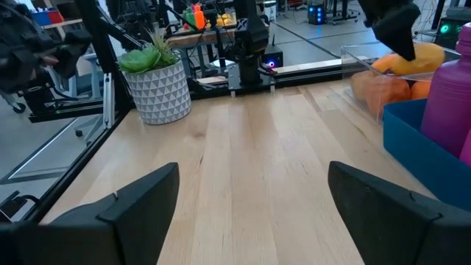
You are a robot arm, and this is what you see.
Q1. Please provide the camera-relative position of the potted plant as an (x, y, z) triple in cm, using the convention x right, y forward, z up.
A1. (-17.7, 50.6, 13.8)

